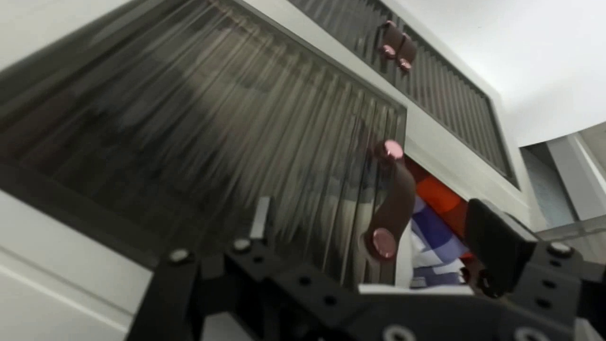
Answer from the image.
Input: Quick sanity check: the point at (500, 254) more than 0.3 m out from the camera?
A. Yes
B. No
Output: B
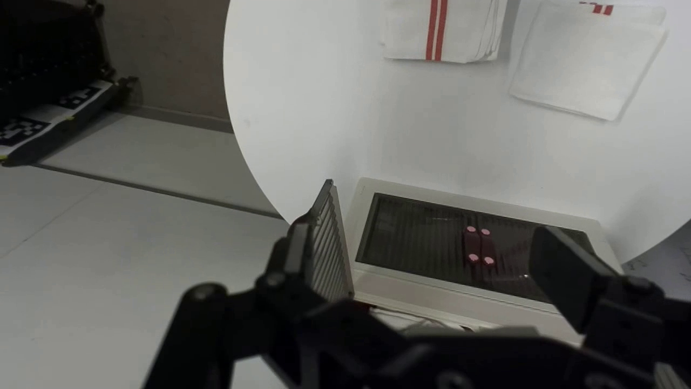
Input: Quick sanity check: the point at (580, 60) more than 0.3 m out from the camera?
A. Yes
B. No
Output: A
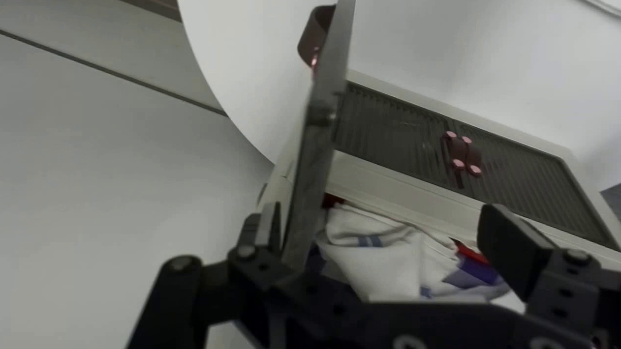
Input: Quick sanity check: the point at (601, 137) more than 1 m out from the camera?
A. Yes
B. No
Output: B
